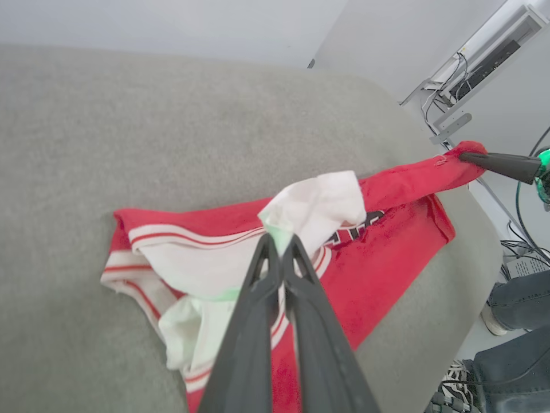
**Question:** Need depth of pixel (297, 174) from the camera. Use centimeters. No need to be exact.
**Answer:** 31 cm.

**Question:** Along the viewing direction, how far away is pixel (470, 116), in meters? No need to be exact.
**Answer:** The camera is 1.23 m from pixel (470, 116).

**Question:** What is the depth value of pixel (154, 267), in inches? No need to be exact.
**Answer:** That's 8 in.

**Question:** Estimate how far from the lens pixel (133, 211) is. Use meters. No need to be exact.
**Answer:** It's about 0.21 m away.

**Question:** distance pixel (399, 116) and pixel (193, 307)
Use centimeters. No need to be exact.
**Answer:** About 46 cm, straight-line.

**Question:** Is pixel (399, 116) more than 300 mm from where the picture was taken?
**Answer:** Yes

